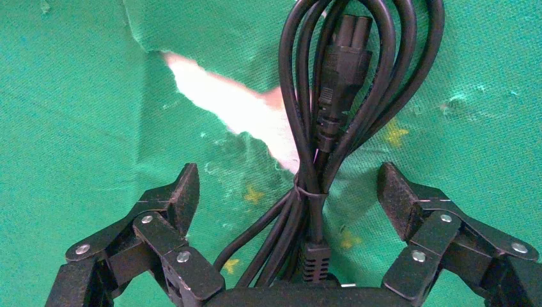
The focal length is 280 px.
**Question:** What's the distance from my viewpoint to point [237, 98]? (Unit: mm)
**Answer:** Estimated at 158 mm.

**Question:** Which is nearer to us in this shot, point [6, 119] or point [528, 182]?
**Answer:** Point [528, 182] sits closer.

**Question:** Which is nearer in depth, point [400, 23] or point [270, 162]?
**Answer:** Point [400, 23] is closer to the camera.

